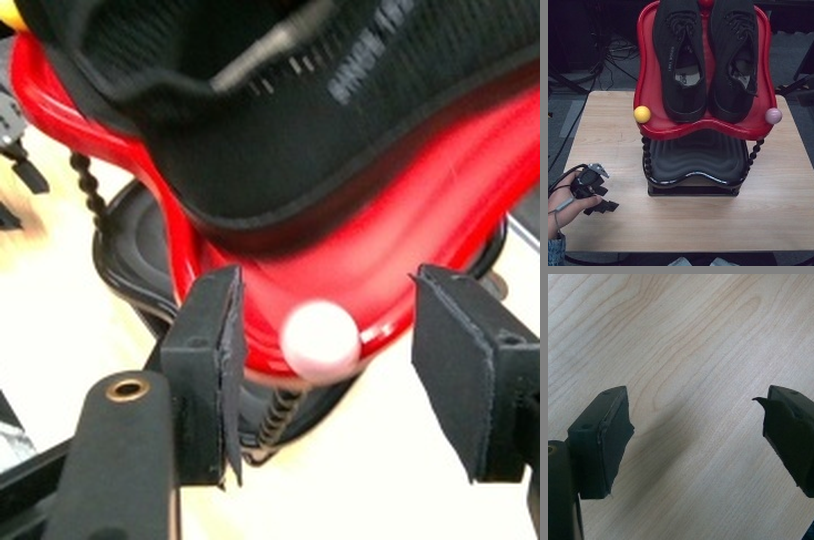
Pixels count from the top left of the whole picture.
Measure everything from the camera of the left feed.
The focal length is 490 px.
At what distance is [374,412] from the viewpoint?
1.706 feet

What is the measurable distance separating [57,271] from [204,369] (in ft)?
1.779

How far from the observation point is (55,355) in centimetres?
51.8

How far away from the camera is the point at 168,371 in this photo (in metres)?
0.072

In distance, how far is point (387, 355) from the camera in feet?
1.807

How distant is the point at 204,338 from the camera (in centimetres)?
7.4

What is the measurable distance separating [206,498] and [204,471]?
0.438 meters

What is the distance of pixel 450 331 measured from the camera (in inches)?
3.22

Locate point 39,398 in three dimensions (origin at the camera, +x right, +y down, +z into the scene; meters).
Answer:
(-0.229, 0.129, 0.497)

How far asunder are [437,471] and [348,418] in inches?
4.05

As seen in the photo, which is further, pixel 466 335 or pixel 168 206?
pixel 168 206

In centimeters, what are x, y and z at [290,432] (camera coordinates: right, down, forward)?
(2.0, 15.7, 47.3)

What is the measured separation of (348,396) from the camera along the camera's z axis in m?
0.525

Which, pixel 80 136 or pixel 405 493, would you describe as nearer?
pixel 80 136

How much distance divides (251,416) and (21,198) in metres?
0.403

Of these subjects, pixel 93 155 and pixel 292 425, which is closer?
pixel 93 155

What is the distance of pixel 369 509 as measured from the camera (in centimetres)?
47.6

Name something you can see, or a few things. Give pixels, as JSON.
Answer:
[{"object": "pink ball", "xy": [321, 340]}, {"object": "shoe", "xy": [376, 123]}]
